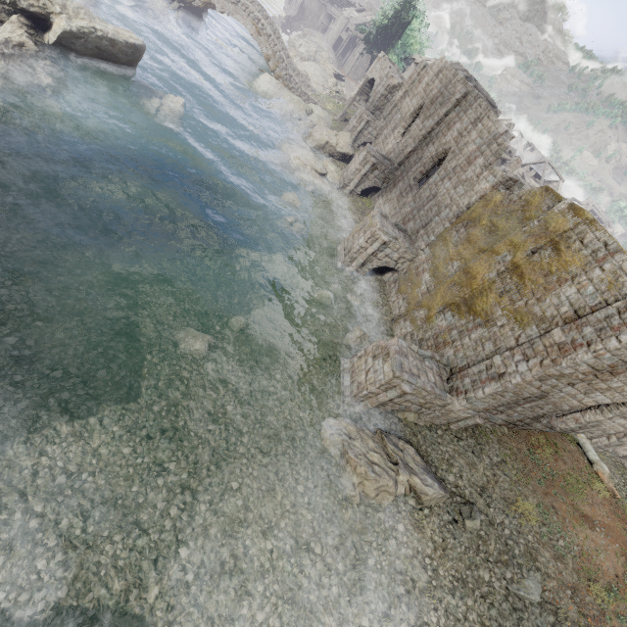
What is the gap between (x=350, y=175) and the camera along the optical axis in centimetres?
2527

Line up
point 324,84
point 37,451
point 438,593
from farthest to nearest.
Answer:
point 324,84 > point 438,593 > point 37,451

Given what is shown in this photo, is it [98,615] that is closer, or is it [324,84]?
[98,615]

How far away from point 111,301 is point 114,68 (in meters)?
15.0

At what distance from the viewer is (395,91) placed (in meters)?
33.0

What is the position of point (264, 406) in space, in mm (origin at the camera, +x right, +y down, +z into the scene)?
(-1847, 3456, 11703)

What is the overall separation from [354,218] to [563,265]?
1506 centimetres

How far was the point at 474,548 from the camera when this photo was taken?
37.3 ft

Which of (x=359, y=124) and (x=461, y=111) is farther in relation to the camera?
(x=359, y=124)

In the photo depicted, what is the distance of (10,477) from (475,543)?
1434 centimetres

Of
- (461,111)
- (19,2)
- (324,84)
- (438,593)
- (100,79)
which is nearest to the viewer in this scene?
(438,593)

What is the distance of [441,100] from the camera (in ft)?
77.5

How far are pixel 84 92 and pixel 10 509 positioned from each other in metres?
19.6

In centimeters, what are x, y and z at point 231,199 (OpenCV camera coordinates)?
(-497, -693, 1903)

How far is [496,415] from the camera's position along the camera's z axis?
45.9 ft

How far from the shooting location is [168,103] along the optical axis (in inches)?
752

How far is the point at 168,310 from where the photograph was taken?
12266mm

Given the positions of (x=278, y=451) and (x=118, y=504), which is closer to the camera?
(x=118, y=504)

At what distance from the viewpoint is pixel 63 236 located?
1168 cm

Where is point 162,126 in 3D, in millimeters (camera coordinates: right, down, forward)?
(-9407, -11599, 19484)

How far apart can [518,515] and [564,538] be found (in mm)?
1867

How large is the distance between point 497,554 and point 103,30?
2868 centimetres

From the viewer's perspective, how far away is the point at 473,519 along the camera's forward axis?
11406 millimetres
